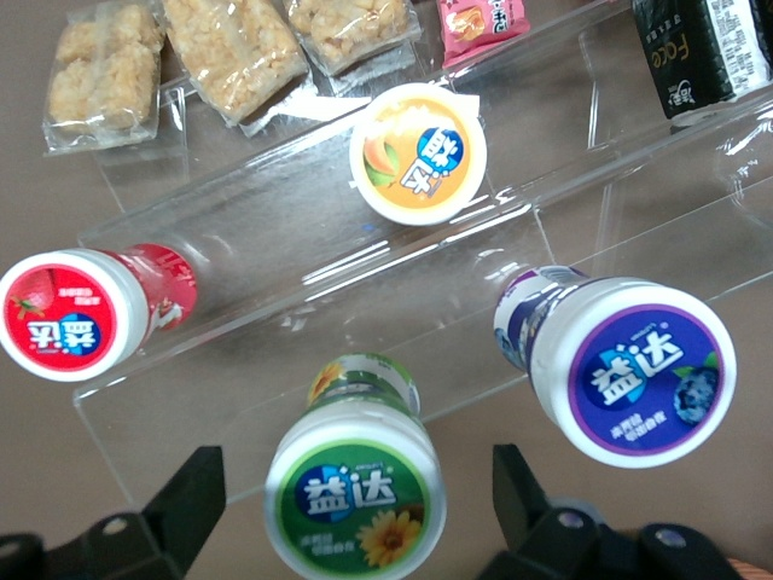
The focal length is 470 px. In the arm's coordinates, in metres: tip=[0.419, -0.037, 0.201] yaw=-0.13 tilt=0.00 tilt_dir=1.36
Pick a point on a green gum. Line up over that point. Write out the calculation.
Green gum: at (355, 486)
Going straight down, the gripper lands at: (362, 450)
Gap right in the image ≈ -0.001 m
Gap up in the image ≈ 0.000 m
Image right, in the arm's axes = (cos(yaw), sin(yaw)) = (cos(-0.13), sin(-0.13)) = (0.992, -0.130)
Image up, in the arm's axes = (-sin(yaw), cos(yaw)) = (0.130, 0.992)
Move = gap right × image right + gap up × image up = -0.001 × (0.992, -0.130) + 0.000 × (0.130, 0.992) = (-0.001, 0.000) m
New position = tip + move = (0.419, -0.037) + (-0.001, 0.000) = (0.418, -0.037) m
Length of the move = √((-0.001)² + 0.000²) = 0.001 m
Already lined up (within 0.02 m)? 0.001 < 0.02, so yes
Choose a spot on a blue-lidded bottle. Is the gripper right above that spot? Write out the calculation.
Blue-lidded bottle: at (634, 372)
Going straight down, the gripper lands at: (362, 450)
Gap right in the image ≈ 0.080 m
Gap up in the image ≈ 0.032 m
Image right, in the arm's axes = (cos(yaw), sin(yaw)) = (cos(-0.13), sin(-0.13)) = (0.992, -0.130)
Image up, in the arm's axes = (-sin(yaw), cos(yaw)) = (0.130, 0.992)
Move = gap right × image right + gap up × image up = 0.080 × (0.992, -0.130) + 0.032 × (0.130, 0.992) = (0.084, 0.021) m
New position = tip + move = (0.419, -0.037) + (0.084, 0.021) = (0.503, -0.016) m
Length of the move = √(0.084² + 0.021²) = 0.087 m
Lined up (within 0.02 m)? 0.087 ≥ 0.02, so no
